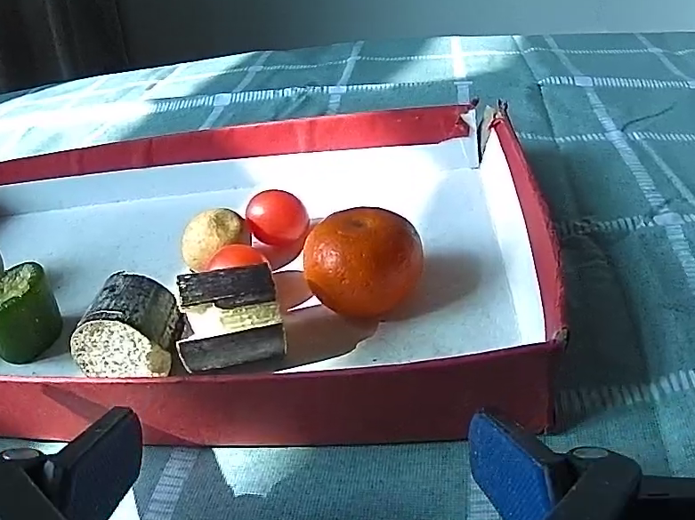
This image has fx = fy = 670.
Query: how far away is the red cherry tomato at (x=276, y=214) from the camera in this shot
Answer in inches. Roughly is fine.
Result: 11 inches.
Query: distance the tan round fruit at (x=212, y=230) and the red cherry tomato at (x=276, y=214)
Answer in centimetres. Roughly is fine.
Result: 3 centimetres.
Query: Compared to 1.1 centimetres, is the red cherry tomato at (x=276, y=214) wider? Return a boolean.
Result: True
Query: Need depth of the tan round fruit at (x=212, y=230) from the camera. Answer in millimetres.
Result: 272 millimetres.
